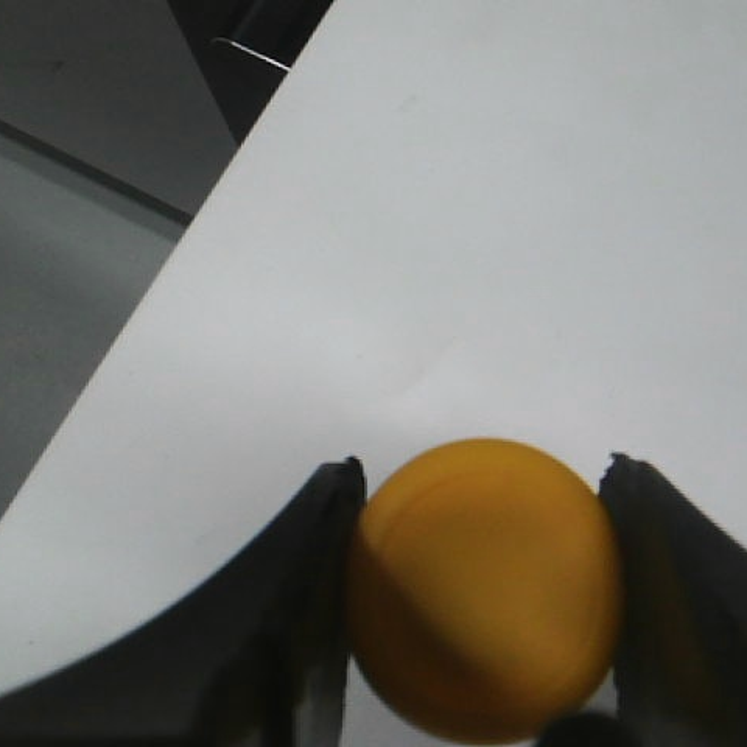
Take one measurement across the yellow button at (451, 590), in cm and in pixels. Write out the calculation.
True span: about 3.8 cm
Endpoints: (347, 590), (620, 590)
Span in the image = 620 - 347 = 273 px
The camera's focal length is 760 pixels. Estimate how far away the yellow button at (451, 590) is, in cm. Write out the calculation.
Distance from the camera = focal length * true span / span in the image = 760 * 3.8 / 273 = 10.6 cm
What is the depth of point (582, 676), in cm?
10.4
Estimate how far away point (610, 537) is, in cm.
11.1
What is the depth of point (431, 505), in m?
0.109
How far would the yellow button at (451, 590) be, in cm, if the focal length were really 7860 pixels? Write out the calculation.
Distance from the camera = focal length * true span / span in the image = 7860 * 3.8 / 273 = 109.4 cm
